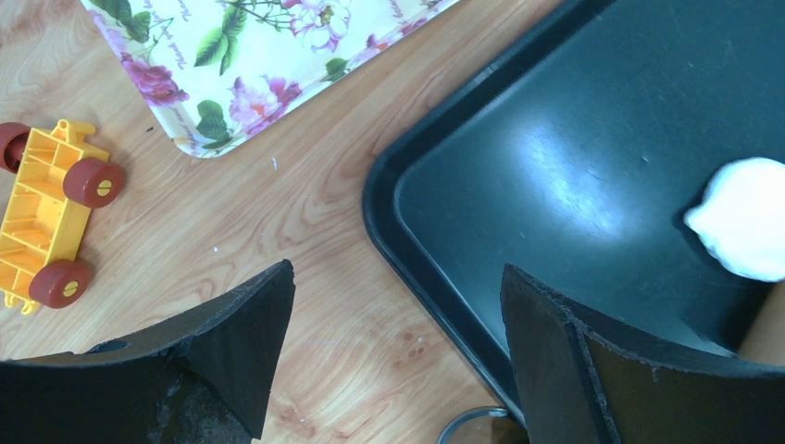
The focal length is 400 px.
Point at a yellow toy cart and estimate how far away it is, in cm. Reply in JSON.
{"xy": [69, 182], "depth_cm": 20.9}
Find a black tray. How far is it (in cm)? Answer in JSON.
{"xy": [546, 176], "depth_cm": 22.2}
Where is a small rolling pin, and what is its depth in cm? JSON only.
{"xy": [761, 349], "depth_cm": 21.3}
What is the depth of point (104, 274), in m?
0.25
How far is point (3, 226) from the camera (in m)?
0.22
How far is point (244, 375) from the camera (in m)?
0.10
